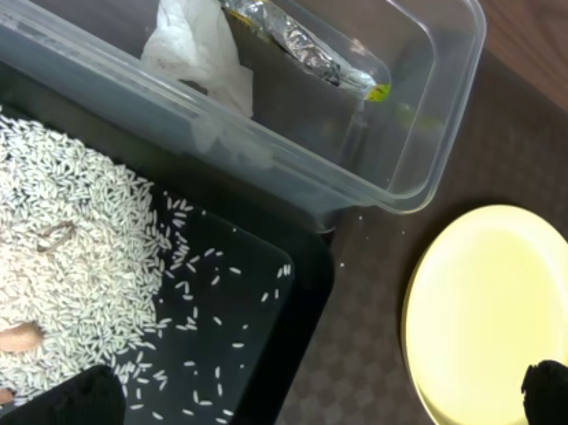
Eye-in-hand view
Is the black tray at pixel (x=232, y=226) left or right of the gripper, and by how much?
left by 5.4 cm

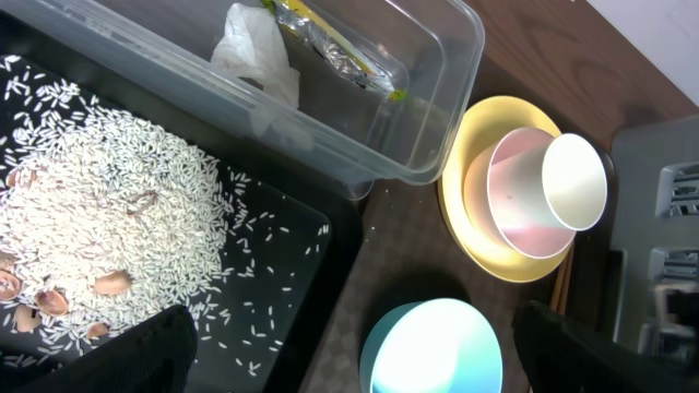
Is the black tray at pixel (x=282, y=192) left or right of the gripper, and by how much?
left by 5.4 cm

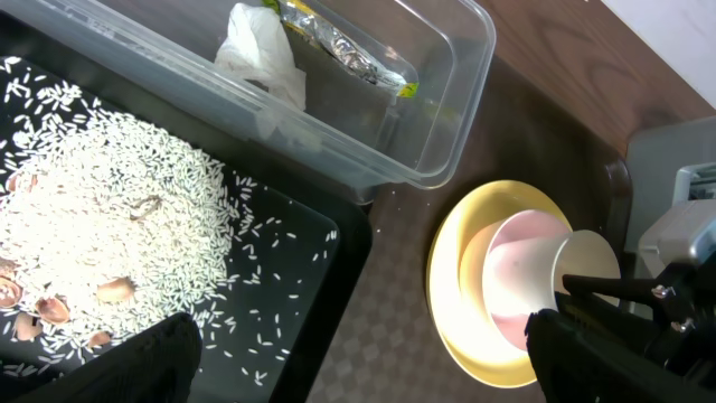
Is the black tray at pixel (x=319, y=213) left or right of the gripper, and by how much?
left by 3.2 cm

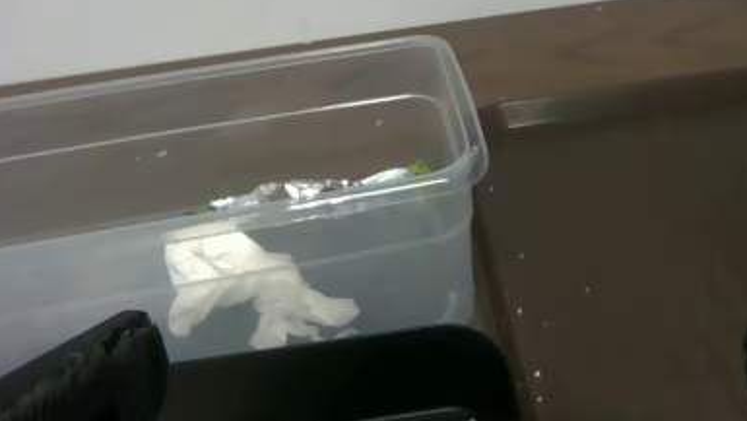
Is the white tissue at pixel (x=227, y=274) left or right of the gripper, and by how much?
left by 8.4 cm

